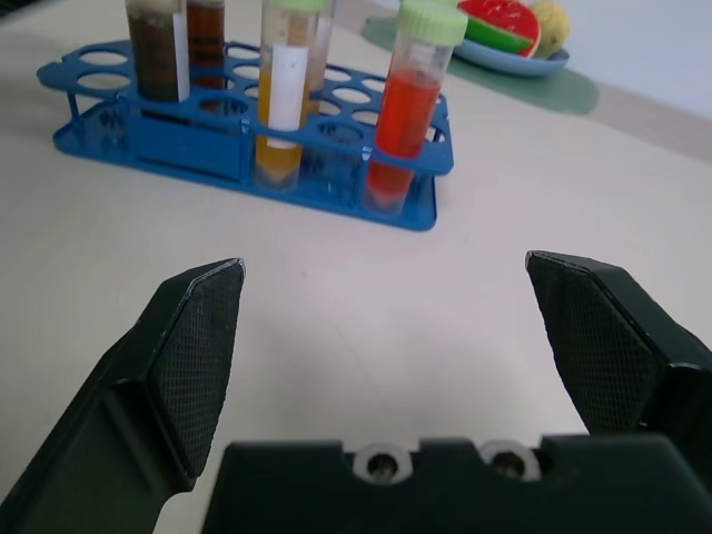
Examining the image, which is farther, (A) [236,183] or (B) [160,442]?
(A) [236,183]

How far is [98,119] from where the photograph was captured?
0.29 meters

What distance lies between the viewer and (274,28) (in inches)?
8.72

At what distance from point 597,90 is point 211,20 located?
0.55 metres

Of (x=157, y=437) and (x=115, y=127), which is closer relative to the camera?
(x=157, y=437)

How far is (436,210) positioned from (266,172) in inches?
4.38

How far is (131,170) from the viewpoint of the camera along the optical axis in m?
0.26

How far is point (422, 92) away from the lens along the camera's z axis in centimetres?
23.0

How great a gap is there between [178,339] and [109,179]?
0.23 metres

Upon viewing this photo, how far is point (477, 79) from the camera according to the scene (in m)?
0.53

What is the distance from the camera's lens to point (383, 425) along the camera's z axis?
0.17 meters

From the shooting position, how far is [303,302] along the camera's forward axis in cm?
21.4

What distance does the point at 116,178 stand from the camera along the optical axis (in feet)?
0.84

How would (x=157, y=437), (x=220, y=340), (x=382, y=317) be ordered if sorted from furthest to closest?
1. (x=382, y=317)
2. (x=220, y=340)
3. (x=157, y=437)

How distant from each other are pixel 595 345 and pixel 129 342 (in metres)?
0.08

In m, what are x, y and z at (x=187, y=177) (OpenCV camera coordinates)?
(-0.099, -0.055, 0.266)

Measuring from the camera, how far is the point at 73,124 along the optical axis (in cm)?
26.7

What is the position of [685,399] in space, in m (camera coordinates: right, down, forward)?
(0.046, 0.018, 0.061)

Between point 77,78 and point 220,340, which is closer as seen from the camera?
point 220,340

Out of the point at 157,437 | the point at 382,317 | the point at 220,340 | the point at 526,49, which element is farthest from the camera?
the point at 526,49

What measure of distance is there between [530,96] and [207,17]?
15.55 inches

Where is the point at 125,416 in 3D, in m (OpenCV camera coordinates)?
(-0.032, 0.021, 0.061)

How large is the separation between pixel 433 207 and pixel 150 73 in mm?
187
